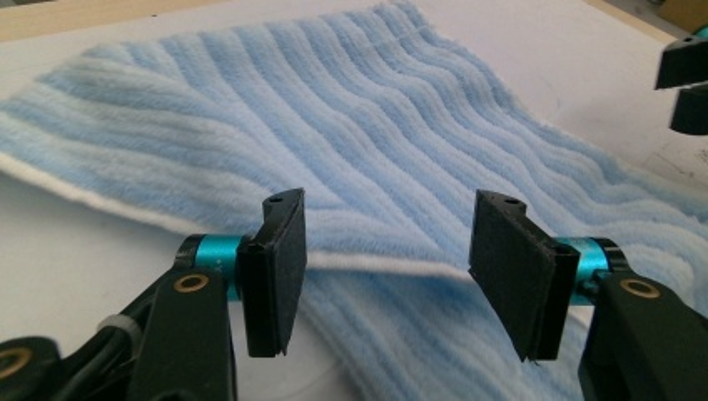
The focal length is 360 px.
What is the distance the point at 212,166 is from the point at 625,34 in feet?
1.35

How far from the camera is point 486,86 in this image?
0.22 metres

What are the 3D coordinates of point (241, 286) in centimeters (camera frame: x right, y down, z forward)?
(-2.3, 1.8, 7.4)

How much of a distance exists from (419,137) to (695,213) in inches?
5.73

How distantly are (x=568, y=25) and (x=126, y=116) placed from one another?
37.3 cm

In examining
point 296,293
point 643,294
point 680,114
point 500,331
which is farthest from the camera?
point 680,114

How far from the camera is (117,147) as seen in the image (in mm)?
134

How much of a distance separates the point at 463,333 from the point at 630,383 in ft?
0.20

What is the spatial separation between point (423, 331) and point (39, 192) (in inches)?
5.83

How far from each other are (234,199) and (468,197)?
0.362 feet

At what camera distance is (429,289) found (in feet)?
0.40

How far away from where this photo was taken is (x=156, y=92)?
14.1 cm

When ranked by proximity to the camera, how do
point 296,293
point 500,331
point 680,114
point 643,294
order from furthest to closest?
point 680,114
point 500,331
point 296,293
point 643,294

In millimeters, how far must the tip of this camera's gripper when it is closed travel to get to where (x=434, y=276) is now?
28

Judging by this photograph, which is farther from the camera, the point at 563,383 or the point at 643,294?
the point at 563,383

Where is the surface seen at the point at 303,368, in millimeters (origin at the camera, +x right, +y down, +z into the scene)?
(-17, 56, 120)

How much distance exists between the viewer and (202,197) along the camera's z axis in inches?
4.92

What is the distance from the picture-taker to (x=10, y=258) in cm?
12.5

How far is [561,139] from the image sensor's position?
0.21 meters

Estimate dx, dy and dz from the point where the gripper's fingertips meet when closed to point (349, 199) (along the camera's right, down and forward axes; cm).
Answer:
(-1.2, -0.8, 4.9)

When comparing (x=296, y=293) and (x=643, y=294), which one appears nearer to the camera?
(x=643, y=294)

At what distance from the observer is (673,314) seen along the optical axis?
5.9 cm

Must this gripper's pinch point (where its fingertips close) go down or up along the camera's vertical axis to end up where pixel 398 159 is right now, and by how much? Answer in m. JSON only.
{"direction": "up", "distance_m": 0.028}

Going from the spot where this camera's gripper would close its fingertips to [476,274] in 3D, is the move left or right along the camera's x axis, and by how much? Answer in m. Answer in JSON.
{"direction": "right", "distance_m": 0.026}

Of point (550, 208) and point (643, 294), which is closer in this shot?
point (643, 294)

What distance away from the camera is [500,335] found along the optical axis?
0.375 ft

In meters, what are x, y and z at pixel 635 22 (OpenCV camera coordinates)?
(0.293, -0.186, 0.375)
